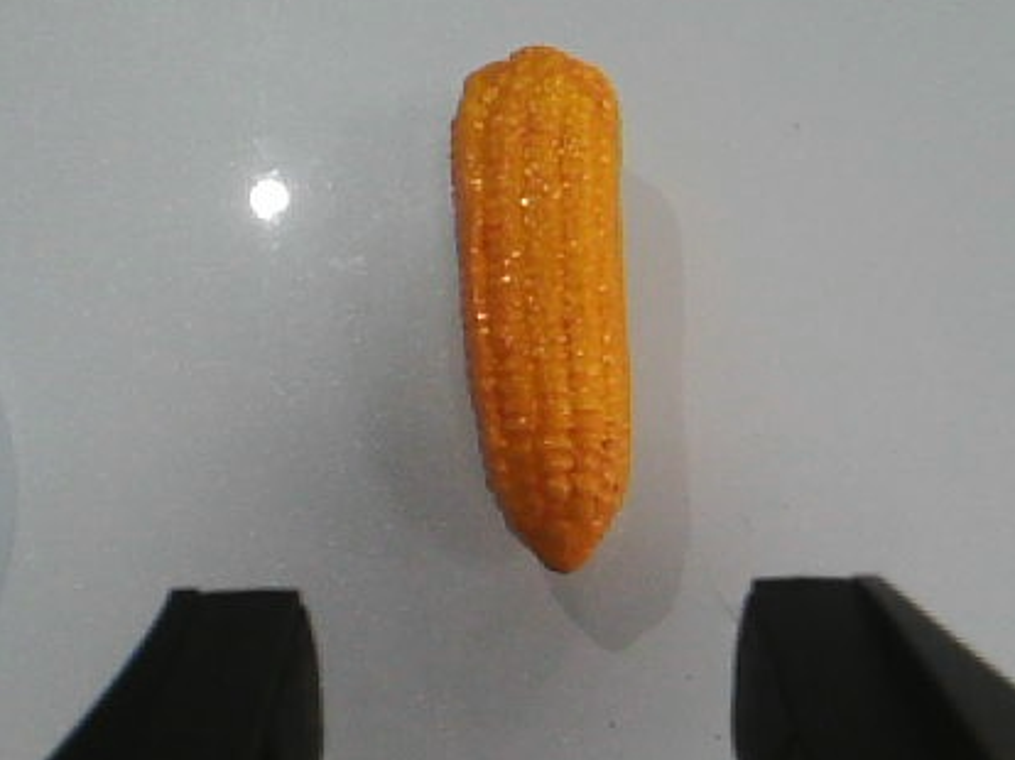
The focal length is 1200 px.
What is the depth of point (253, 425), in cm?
33.3
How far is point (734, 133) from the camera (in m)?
0.348
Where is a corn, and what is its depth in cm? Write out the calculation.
Position in the image: (535, 131)
Edge pixels: (531, 47), (552, 566)
Apparent size = √((552 - 531)² + (566 - 47)²) = 519 px
Real size ≈ 13.5 cm
Distance = focal length × real size / apparent size = 1200 × 13.5 / 519 = 31.2 cm
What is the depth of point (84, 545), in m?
0.327
